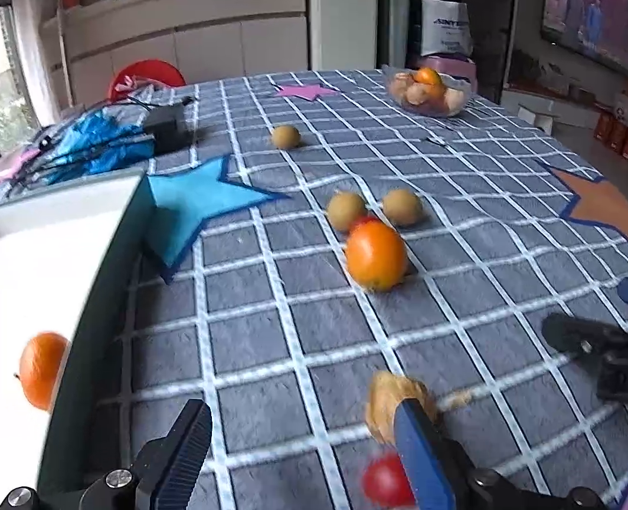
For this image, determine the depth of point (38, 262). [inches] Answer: 8.6 in
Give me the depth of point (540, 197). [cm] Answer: 29.5 cm
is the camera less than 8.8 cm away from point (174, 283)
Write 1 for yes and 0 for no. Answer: 0
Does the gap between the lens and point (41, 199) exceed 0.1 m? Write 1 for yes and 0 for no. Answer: 1
